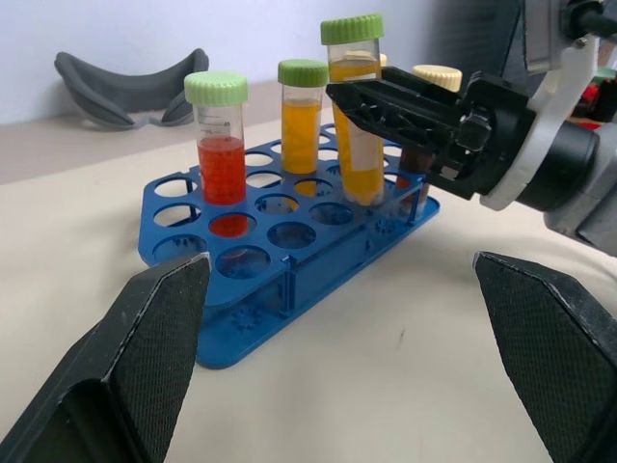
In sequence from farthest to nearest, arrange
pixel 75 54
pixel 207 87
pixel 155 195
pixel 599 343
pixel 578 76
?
1. pixel 75 54
2. pixel 155 195
3. pixel 207 87
4. pixel 578 76
5. pixel 599 343

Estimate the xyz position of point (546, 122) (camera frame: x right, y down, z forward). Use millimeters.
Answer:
(113, -53, 179)

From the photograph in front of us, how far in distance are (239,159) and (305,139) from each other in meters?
0.057

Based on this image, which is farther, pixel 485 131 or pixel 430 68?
pixel 430 68

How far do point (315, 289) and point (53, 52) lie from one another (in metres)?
0.490

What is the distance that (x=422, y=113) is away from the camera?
0.190 m

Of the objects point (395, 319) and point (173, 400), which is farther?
point (395, 319)

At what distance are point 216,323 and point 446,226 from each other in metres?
0.204

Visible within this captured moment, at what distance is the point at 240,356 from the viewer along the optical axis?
19.7 centimetres

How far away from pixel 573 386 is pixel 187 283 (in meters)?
0.077

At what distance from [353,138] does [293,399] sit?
5.90 inches

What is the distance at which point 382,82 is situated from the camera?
0.202 metres

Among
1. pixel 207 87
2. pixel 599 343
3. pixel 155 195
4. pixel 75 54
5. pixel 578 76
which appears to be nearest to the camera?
pixel 599 343

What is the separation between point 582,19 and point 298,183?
177 millimetres

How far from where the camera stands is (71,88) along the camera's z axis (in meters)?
0.447

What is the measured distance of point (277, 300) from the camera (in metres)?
0.214

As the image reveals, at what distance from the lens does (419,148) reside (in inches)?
7.92

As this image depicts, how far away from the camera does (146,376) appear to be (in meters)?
0.065

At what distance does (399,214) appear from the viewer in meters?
0.295

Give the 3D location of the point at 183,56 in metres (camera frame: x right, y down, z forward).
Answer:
(-0.195, -0.277, 0.595)

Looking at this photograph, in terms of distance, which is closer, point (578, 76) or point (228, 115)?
point (578, 76)

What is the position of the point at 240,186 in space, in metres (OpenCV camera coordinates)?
(-0.043, -0.030, 0.245)

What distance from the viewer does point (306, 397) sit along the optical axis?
0.181m
